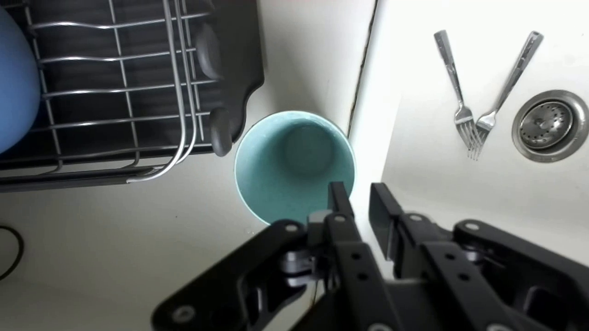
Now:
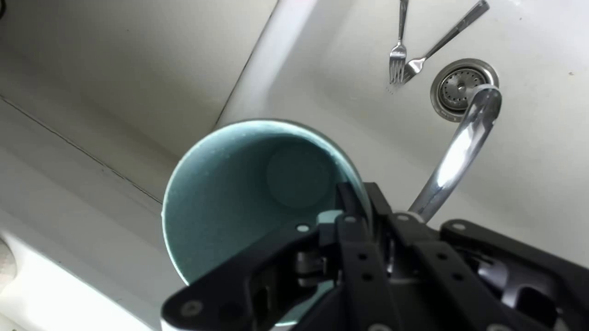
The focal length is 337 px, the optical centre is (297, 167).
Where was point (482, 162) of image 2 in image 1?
out of view
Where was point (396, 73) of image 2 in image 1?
[470, 136]
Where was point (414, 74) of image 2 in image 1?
[489, 130]
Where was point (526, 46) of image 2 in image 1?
out of view
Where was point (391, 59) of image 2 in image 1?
[457, 125]
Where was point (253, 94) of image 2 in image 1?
hidden
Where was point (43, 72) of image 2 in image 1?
[84, 299]
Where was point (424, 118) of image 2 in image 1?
[520, 171]
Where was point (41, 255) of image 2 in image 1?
out of view
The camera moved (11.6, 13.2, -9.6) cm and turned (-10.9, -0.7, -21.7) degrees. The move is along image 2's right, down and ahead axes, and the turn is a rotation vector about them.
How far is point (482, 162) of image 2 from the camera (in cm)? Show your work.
Same point in image 1: out of view, so can't triangulate
Estimated depth ≈ 64.2 cm
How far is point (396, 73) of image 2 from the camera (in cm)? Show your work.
Same point in image 1: (470, 136)
Lens distortion: small
Corrected for the turn = (470, 136) rotated by (10.9, 0.7, 21.7) degrees = (489, 140)
Parallax in x = 489 − 396 = 93 px
Pixels from centre = 489 − 297 = 192 px
Depth = (focal length × move right − pixels from centre × move ahead) ÷ parallax = (337 × 11.6 − 192 × (-9.6)) ÷ 93 = (3909.2 − (-1843.2)) ÷ 93 = 5752.4 ÷ 93 = 61.9 cm
